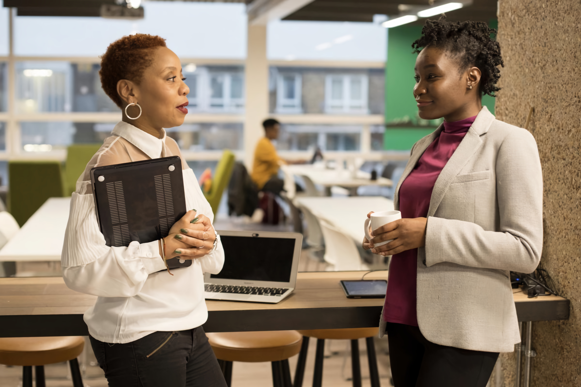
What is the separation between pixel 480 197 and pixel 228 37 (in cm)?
847

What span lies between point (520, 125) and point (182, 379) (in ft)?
4.62

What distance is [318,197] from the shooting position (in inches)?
196

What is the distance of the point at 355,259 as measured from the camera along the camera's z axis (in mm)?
2992

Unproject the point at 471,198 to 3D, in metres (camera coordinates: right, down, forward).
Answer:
(0.43, 0.01, 1.30)

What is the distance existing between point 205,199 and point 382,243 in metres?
0.47

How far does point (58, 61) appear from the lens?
8711 millimetres

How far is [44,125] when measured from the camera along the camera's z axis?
877cm

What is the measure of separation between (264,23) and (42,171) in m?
4.85

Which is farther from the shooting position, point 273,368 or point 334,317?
point 273,368

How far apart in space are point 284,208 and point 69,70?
410 cm

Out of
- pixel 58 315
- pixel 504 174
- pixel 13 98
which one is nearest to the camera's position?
pixel 504 174

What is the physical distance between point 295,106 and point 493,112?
274 inches

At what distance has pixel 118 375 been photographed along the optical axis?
125 centimetres

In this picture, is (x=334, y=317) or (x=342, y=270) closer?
(x=334, y=317)

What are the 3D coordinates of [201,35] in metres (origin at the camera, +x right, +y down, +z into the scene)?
(-1.47, -2.60, 9.09)

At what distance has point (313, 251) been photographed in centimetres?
402

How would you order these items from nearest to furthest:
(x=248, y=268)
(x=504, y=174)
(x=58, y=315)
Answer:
1. (x=504, y=174)
2. (x=58, y=315)
3. (x=248, y=268)

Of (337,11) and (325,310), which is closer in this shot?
(325,310)

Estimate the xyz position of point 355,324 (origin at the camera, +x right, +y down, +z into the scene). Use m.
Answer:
(0.20, 0.40, 1.68)

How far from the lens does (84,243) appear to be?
1173mm

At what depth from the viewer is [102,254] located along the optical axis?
3.88 feet

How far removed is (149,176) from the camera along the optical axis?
1.25 meters
